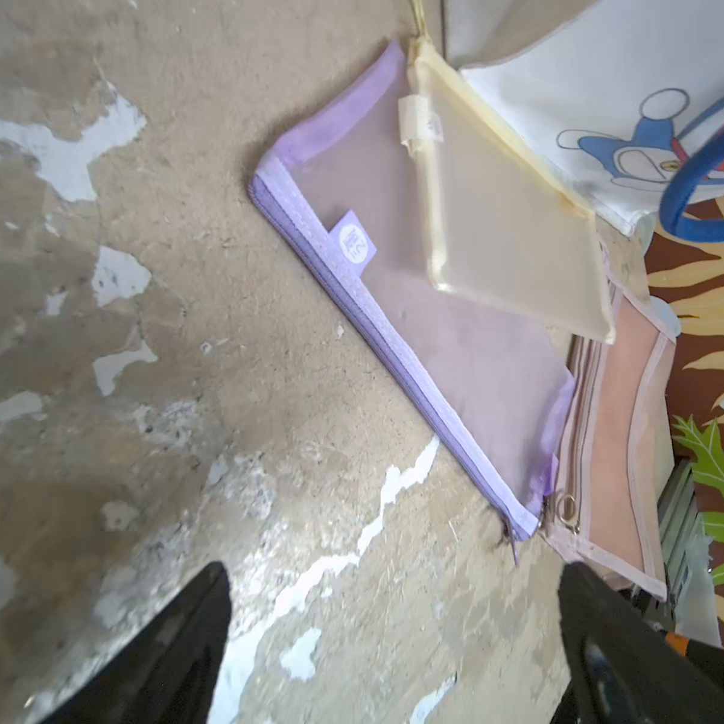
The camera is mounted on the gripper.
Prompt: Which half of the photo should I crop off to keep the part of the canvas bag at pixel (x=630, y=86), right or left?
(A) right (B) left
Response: (B) left

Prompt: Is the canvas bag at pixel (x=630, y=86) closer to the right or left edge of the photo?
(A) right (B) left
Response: (A) right

